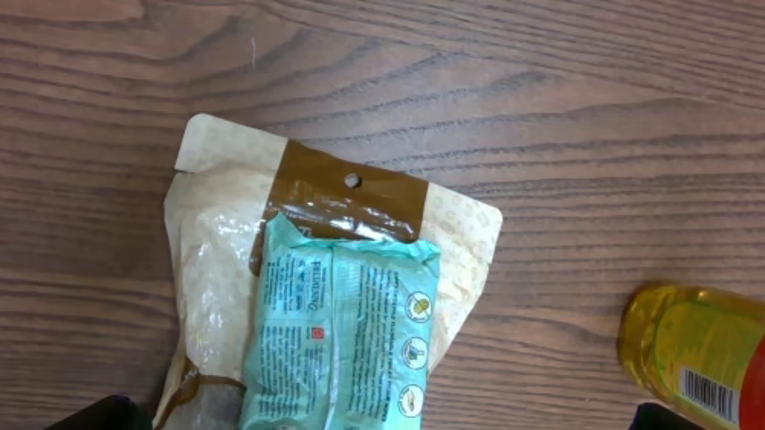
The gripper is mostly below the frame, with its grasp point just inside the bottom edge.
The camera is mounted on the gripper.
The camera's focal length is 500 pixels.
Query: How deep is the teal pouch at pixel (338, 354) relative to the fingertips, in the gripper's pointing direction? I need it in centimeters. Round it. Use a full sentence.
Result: The approach-axis offset between the TCP and the teal pouch at pixel (338, 354) is 9 centimeters.
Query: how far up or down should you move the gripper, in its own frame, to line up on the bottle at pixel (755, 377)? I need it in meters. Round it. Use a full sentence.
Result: For the arm to point straight at the bottle at pixel (755, 377), its up/down shift in the gripper's frame is 0.06 meters down.
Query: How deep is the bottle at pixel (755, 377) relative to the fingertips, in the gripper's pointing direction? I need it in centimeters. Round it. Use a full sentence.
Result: The approach-axis offset between the TCP and the bottle at pixel (755, 377) is 9 centimeters.
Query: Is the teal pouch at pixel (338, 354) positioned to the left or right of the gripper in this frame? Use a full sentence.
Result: Compared with the jaws, the teal pouch at pixel (338, 354) is off to the left.
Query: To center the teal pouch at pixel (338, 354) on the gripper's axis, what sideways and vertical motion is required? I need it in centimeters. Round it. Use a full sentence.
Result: To center the teal pouch at pixel (338, 354) on the tool axis, the gripper moves 2 centimeters left and 5 centimeters down.
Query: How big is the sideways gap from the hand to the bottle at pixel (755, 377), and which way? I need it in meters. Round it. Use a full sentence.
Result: The lateral offset of the bottle at pixel (755, 377) from the gripper fingertips is 0.15 meters right.
